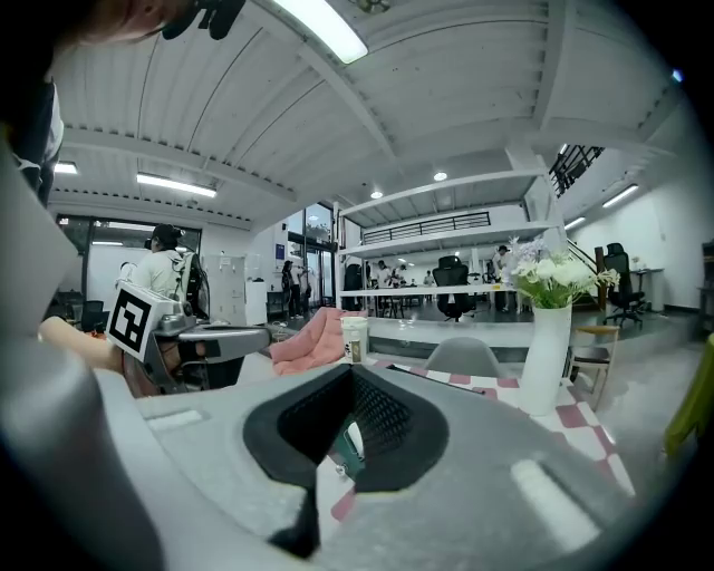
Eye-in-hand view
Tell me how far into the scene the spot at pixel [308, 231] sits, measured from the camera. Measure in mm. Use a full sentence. Relative to the camera, the spot at pixel [308, 231] sits at a depth of 5251 millimetres.
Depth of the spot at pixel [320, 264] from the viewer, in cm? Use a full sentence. In this image, the depth of the spot at pixel [320, 264] is roughly 542.3 centimetres.
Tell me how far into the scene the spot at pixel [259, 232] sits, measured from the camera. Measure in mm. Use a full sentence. Measured from the camera, the spot at pixel [259, 232] is 3974 millimetres away.
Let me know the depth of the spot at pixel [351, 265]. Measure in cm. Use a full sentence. Along the camera's viewing axis, the spot at pixel [351, 265] is 261.0 centimetres out.
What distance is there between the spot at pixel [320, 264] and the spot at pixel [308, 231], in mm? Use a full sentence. The segment joining the spot at pixel [320, 264] and the spot at pixel [308, 231] has a length of 1162 millimetres.
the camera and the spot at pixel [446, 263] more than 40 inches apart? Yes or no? yes
